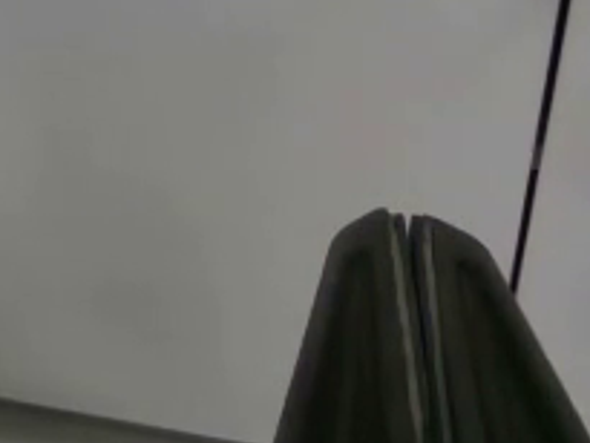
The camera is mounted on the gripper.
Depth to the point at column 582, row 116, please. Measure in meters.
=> 0.404
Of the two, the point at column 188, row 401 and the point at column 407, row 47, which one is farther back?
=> point at column 188, row 401
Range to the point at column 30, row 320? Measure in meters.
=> 0.639
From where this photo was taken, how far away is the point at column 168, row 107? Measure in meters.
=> 0.455
